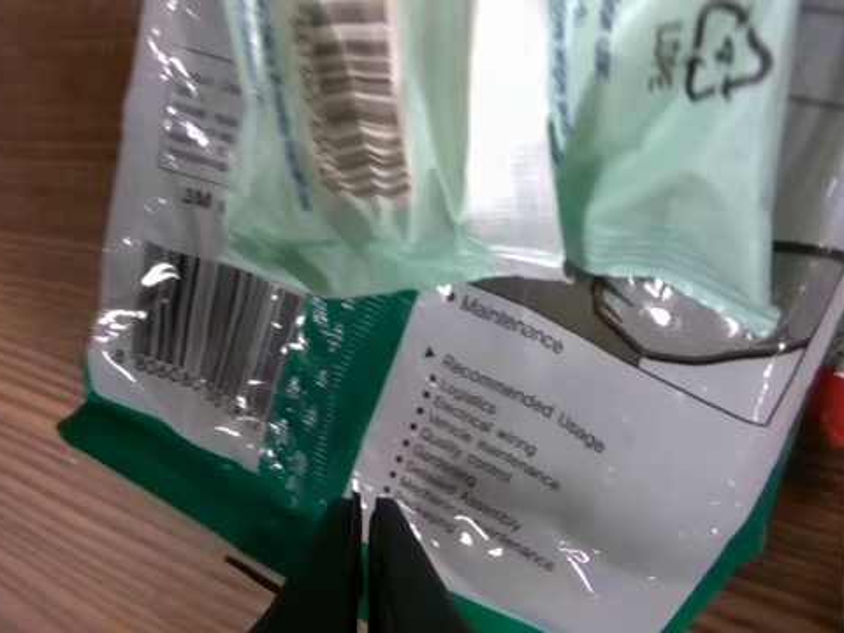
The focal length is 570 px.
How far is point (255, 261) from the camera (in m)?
0.083
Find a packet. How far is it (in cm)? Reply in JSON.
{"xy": [567, 414], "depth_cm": 9.1}
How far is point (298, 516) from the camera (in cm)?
12.5
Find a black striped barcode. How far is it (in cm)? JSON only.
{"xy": [343, 37], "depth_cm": 6.5}
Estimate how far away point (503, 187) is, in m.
0.067
